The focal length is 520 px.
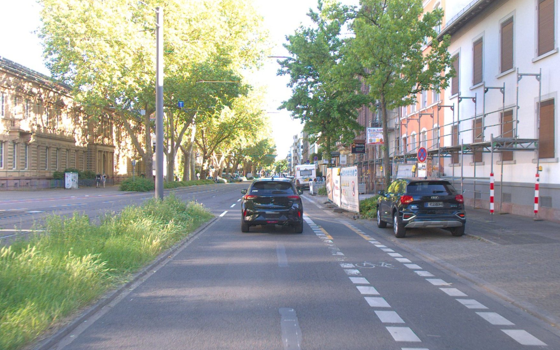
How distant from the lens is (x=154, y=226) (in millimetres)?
11568

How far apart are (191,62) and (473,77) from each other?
3347 cm

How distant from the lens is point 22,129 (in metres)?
47.2

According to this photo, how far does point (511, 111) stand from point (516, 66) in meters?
1.55

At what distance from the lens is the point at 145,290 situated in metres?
6.92

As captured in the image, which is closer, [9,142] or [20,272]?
[20,272]

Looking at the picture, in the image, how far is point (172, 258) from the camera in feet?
31.4

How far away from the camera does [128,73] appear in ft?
158

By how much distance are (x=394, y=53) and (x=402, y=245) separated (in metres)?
8.62

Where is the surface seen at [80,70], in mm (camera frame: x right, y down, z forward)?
(-17138, -8581, 44809)

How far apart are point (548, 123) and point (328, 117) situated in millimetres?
24485

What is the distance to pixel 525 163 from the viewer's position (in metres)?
18.0

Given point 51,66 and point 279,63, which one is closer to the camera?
point 279,63

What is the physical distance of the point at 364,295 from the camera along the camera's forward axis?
6.79 meters

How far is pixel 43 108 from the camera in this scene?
177 feet

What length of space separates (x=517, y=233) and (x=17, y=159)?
46.8 meters

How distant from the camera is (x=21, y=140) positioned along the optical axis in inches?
1912

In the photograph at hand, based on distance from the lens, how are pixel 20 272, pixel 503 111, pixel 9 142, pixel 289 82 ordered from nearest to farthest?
pixel 20 272, pixel 503 111, pixel 289 82, pixel 9 142

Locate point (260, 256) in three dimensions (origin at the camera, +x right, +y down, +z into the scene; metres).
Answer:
(-0.38, 1.50, 10.00)

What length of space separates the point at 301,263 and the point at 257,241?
9.94ft

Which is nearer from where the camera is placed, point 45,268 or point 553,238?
point 45,268

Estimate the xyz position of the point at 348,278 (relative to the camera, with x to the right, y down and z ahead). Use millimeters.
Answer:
(1067, 1526, 8052)

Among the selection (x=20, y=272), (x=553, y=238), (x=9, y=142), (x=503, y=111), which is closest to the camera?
(x=20, y=272)
